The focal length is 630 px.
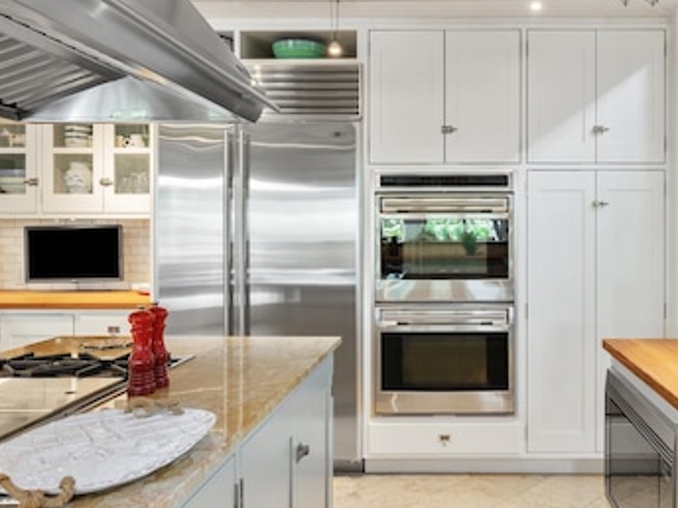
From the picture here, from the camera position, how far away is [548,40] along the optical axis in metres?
3.39

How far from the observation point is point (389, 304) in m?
3.55

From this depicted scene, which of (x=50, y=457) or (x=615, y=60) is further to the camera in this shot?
(x=615, y=60)

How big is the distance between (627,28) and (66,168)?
3589 mm

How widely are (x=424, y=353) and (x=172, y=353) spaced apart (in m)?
1.60

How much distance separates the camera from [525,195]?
343 cm

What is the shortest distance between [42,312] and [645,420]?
11.6 ft

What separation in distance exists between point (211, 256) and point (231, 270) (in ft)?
0.43

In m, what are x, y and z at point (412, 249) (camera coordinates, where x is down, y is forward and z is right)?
(-0.03, 3.52, 0.43)

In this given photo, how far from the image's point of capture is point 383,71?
3.55 meters

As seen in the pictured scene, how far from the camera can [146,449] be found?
1.22m

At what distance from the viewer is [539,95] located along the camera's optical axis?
341 centimetres

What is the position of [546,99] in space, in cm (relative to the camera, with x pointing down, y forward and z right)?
(-88, 340, 118)

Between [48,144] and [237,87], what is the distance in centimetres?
278

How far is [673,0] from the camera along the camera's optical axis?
3037 millimetres

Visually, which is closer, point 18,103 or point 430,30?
point 18,103

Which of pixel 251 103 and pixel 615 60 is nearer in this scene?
pixel 251 103

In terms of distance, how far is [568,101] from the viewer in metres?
3.37

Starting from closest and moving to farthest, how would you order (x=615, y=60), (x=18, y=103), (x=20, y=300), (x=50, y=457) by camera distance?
(x=50, y=457), (x=18, y=103), (x=615, y=60), (x=20, y=300)

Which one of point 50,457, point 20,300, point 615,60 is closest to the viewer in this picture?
point 50,457

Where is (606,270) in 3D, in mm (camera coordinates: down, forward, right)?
(97, 3368, 1514)

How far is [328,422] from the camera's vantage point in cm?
241

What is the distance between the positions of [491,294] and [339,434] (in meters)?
1.17
